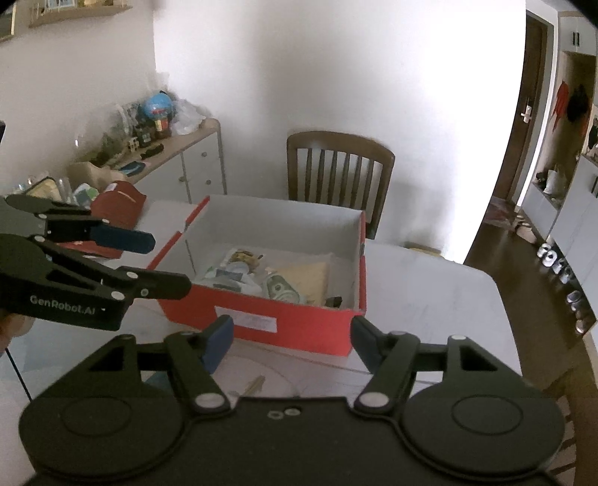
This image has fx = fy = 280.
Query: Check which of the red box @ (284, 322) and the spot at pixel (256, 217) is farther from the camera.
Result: The spot at pixel (256, 217).
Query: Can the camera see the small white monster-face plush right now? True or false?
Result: False.
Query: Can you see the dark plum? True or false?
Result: False.
